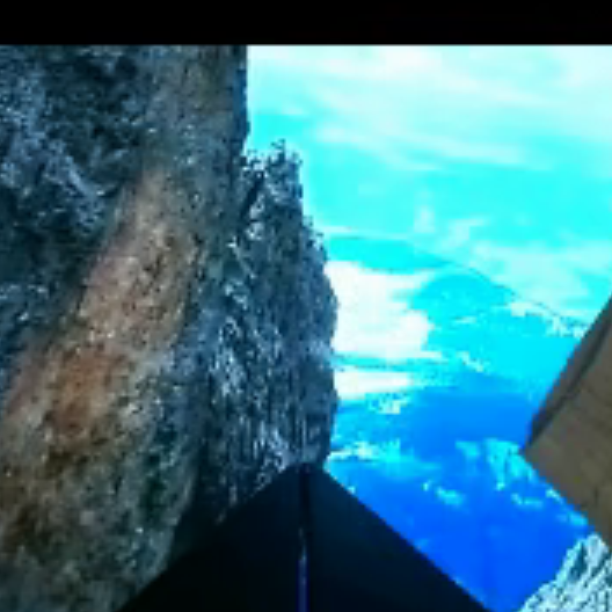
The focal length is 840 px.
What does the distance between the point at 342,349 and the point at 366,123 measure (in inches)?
5.00

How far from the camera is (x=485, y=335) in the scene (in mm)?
443

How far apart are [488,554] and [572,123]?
9.33 inches

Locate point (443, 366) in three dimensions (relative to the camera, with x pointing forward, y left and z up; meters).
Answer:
(0.439, -0.072, -0.032)

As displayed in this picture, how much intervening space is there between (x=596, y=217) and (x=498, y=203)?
52 mm

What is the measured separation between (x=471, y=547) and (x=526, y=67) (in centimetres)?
26.3

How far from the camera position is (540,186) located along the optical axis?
1.510ft

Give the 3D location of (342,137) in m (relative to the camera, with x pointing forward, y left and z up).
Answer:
(0.465, -0.020, 0.092)

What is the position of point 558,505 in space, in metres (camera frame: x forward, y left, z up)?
(0.429, -0.129, -0.103)

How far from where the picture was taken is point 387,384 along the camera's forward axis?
436mm

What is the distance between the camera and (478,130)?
46.7 centimetres

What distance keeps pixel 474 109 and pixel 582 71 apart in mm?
64

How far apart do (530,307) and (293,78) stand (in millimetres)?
180

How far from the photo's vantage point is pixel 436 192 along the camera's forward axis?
0.458 metres

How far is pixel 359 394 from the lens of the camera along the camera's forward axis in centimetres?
43.5

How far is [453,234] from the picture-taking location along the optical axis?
45.4 centimetres

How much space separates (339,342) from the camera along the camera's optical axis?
17.29 inches

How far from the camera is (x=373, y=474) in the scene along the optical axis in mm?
427
